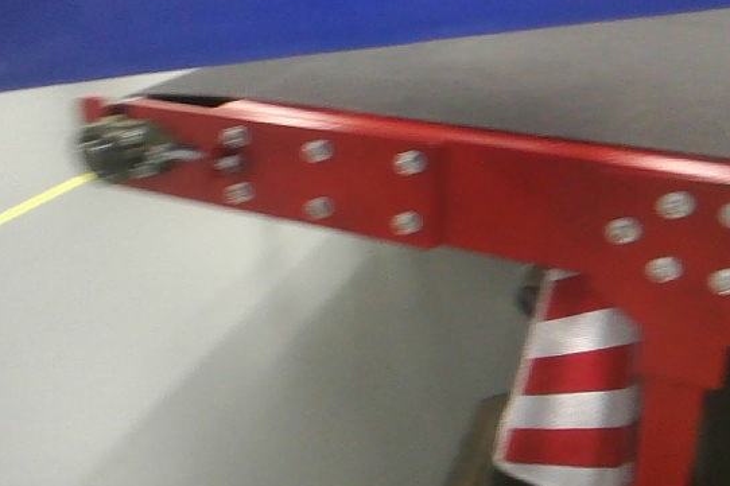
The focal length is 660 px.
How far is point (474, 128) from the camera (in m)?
0.550
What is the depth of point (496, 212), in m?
0.537
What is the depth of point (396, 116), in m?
0.584
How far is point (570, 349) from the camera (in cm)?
97.3
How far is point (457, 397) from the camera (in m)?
1.354
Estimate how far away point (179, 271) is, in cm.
185.7
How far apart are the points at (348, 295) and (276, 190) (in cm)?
110.7
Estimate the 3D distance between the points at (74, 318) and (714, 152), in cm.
154.9
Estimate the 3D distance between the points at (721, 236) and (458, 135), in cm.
20.4
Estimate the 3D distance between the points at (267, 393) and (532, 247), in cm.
97.8
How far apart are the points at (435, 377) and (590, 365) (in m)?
0.489
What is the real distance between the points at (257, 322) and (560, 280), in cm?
86.3
